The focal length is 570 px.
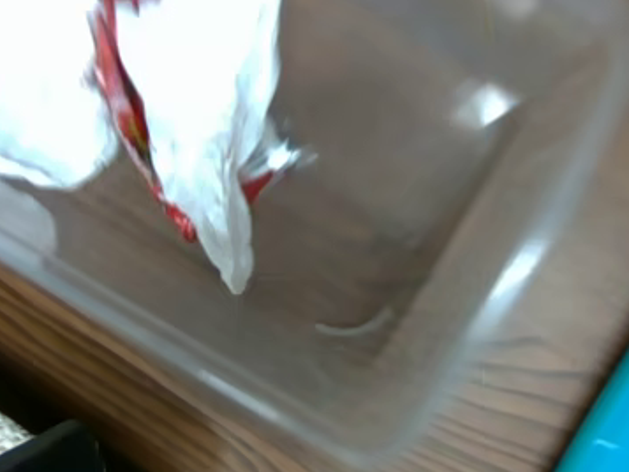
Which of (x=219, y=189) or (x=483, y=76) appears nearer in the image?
(x=219, y=189)

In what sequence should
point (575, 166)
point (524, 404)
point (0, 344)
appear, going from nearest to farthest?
point (575, 166), point (524, 404), point (0, 344)

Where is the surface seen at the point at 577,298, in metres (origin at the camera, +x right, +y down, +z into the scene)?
(0.136, 0.032, 0.283)

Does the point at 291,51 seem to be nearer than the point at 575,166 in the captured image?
No

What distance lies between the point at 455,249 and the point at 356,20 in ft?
0.418

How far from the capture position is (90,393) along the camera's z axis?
0.999ft

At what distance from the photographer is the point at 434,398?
189 millimetres

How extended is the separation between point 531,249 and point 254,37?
0.165m

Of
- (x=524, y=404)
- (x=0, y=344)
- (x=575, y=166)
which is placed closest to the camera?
(x=575, y=166)

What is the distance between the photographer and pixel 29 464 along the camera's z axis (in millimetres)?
80

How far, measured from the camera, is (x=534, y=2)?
283mm

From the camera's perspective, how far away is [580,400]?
28.3 centimetres

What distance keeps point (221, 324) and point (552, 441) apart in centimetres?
18.2

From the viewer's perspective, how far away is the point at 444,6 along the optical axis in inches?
11.33

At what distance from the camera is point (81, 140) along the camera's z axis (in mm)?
283

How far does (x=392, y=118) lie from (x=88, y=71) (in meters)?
0.146

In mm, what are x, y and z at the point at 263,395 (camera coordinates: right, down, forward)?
(-26, 82, 297)

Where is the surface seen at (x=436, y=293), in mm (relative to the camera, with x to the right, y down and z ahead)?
(63, 30, 289)

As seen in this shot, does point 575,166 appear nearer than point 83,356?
Yes

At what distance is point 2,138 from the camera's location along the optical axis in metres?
0.283

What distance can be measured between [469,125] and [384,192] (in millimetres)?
55

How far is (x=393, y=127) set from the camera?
29.2cm

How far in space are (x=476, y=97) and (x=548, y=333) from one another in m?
0.128
